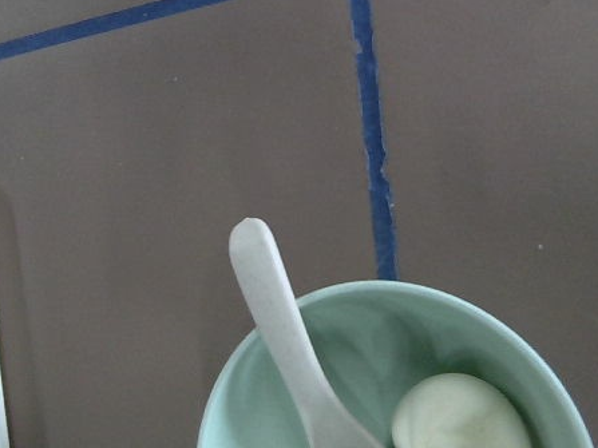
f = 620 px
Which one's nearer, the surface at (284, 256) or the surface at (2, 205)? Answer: surface at (284, 256)
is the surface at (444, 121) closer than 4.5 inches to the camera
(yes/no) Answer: No
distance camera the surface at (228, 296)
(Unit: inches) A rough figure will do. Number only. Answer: 12
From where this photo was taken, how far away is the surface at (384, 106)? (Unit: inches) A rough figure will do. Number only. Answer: 11
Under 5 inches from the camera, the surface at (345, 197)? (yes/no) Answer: No
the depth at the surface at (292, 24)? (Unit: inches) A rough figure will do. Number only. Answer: 12
